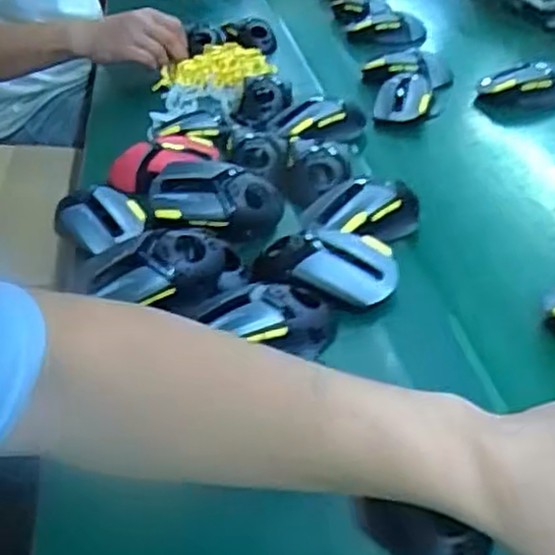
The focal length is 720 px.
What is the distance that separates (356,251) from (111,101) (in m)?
0.545

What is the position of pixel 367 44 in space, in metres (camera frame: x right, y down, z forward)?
(0.134, -0.351, 1.074)

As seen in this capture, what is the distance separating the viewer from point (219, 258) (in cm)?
58.4

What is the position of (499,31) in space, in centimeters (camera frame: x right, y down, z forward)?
(34.7, -38.8, 113.4)

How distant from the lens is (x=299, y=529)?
0.430 m

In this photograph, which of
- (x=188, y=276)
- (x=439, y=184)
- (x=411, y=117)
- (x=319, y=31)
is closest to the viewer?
(x=188, y=276)

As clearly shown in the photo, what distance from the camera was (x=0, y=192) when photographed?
105.7 centimetres

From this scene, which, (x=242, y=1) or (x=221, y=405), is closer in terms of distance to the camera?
(x=221, y=405)

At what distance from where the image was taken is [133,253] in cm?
57.0

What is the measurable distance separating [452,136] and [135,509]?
56.5 cm

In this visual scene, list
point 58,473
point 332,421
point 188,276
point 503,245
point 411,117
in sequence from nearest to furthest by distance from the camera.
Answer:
point 332,421 → point 58,473 → point 188,276 → point 503,245 → point 411,117

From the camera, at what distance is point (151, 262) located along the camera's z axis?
0.562 metres

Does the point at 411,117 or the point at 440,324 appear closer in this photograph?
the point at 440,324

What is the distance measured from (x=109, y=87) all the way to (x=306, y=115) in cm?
34.3

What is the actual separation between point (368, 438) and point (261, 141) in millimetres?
429

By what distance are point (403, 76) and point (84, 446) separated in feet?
2.130

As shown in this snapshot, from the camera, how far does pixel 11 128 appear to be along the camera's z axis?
122.2 centimetres

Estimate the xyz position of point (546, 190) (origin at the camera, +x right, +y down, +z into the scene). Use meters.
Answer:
(0.255, -0.085, 0.713)

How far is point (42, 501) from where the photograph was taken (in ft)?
1.360

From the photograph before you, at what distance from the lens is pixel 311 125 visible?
786 millimetres

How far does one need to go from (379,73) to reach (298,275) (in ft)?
1.505

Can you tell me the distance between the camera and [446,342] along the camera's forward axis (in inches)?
22.64
